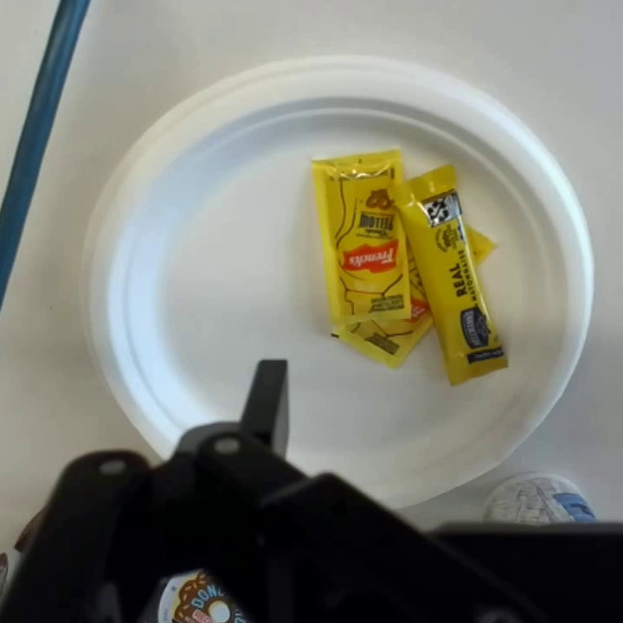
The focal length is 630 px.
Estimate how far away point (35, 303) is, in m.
0.298
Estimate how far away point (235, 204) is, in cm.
27.6
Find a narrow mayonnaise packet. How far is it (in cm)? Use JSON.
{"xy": [459, 295], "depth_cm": 28.4}
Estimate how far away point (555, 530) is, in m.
0.096
